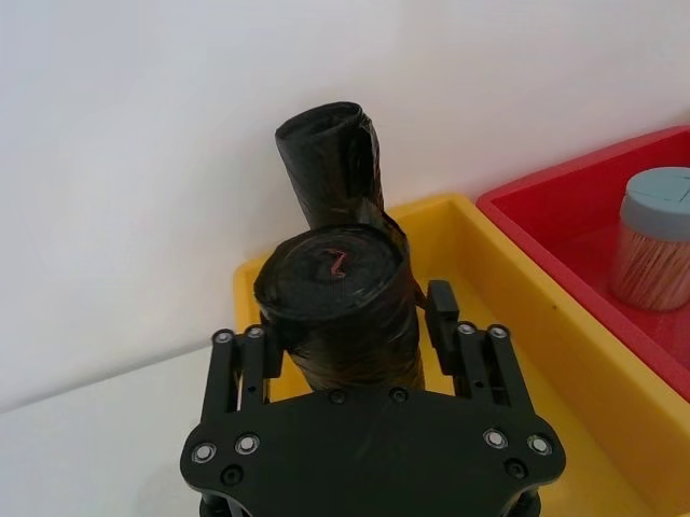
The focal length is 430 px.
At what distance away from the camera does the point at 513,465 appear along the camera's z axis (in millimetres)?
102

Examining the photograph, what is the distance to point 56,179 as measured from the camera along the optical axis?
0.240 meters

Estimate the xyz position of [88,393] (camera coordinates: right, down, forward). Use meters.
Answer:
(-0.204, 0.107, 0.336)

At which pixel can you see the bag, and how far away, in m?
(327, 150), 0.212 m

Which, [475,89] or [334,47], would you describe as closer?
[334,47]

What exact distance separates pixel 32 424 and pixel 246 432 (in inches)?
12.05

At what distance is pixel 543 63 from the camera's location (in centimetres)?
28.8

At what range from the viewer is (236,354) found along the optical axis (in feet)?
0.496

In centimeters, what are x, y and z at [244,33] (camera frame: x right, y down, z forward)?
(-5.4, -12.3, 22.9)

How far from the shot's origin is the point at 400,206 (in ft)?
1.018

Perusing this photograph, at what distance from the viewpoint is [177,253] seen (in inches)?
11.58

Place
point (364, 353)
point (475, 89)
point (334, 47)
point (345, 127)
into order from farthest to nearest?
point (475, 89)
point (334, 47)
point (345, 127)
point (364, 353)

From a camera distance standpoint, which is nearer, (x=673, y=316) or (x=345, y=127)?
(x=345, y=127)

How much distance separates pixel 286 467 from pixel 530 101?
0.964ft

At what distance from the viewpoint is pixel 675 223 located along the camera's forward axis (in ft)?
0.773

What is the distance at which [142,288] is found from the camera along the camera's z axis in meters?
0.301

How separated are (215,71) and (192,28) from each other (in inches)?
0.91

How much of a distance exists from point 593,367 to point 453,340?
0.100 metres
